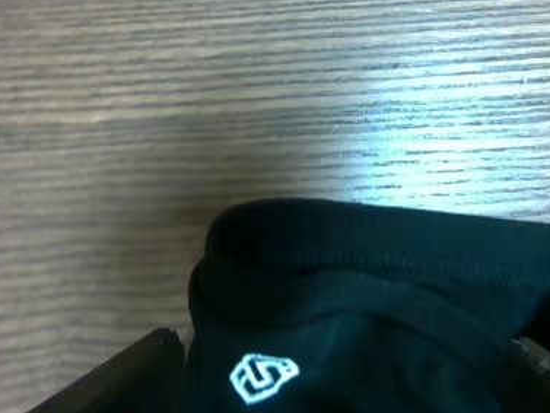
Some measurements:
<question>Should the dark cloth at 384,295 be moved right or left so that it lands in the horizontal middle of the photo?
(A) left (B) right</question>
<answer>A</answer>
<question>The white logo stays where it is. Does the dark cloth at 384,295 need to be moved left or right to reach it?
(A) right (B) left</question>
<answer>B</answer>
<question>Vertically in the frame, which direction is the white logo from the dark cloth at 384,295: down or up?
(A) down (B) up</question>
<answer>A</answer>
